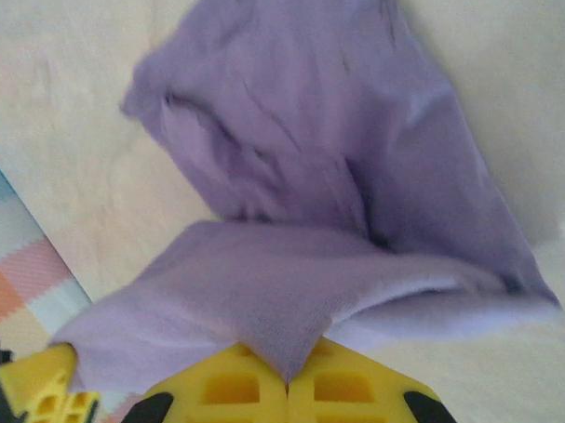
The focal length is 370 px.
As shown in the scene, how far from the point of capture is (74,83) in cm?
35.5

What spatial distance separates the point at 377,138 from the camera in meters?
0.206

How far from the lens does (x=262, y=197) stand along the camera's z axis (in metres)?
0.270

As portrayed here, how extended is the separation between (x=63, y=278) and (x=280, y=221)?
0.588 meters

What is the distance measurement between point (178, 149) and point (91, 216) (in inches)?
9.95

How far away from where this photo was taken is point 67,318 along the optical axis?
2.177 ft

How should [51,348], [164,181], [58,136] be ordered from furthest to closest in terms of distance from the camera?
[58,136], [164,181], [51,348]

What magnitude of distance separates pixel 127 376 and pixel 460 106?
0.760 feet

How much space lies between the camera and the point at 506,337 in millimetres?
230

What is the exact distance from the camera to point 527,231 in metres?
0.193

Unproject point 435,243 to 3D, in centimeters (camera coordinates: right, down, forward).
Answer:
(8.7, 1.8, 20.8)

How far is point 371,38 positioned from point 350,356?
165 millimetres

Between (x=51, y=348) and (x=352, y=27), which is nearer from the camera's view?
(x=352, y=27)

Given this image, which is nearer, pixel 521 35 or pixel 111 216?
pixel 521 35

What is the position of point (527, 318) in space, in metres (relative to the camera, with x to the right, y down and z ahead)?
(0.146, 0.064, 0.216)

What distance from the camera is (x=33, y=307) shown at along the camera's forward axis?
0.630 metres

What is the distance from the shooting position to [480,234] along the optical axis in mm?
193

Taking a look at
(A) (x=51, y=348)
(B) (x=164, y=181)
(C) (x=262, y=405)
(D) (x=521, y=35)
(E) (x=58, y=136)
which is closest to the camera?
(C) (x=262, y=405)

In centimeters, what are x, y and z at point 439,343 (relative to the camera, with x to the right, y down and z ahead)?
(11.3, 9.5, 26.1)

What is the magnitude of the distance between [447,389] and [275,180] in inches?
8.16

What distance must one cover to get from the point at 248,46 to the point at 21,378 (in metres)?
0.231

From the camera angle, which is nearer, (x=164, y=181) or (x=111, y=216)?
(x=164, y=181)

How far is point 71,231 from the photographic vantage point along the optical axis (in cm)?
54.2
